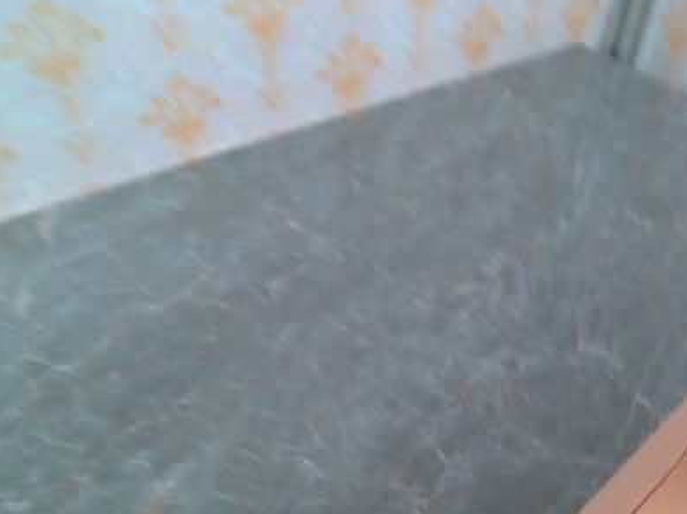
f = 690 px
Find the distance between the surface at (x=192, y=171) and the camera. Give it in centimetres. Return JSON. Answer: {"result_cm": 51.4}
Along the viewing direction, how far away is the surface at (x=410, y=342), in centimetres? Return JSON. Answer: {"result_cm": 37.9}
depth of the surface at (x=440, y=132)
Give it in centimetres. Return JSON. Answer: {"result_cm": 57.0}
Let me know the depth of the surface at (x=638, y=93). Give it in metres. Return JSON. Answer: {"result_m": 0.642}
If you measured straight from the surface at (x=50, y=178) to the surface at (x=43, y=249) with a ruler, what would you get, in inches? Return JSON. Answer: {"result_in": 2.3}
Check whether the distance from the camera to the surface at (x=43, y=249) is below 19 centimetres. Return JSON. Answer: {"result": false}
